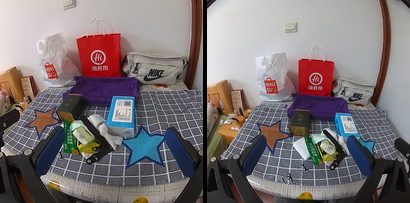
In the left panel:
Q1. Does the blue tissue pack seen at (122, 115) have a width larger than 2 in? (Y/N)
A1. Y

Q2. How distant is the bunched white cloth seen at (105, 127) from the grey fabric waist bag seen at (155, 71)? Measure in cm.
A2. Best guess: 42.6 cm.

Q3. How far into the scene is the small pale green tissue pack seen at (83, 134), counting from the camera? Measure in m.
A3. 0.323 m or so.

